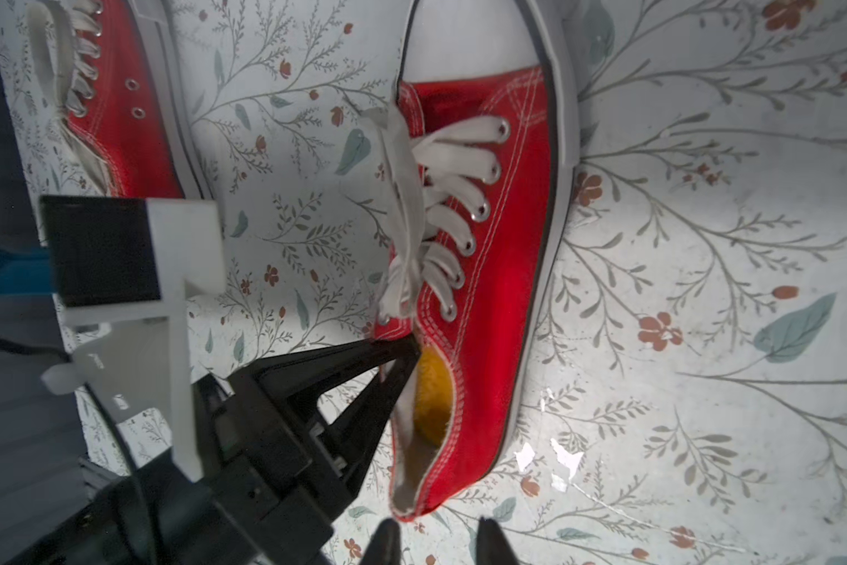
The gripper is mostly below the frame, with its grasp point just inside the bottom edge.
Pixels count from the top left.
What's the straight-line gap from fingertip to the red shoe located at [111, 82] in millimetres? The fingertips are 374 mm from the red shoe located at [111, 82].
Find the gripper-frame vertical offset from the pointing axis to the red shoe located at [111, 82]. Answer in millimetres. The gripper's vertical error to the red shoe located at [111, 82], expressed in its own frame, is 116 mm up.
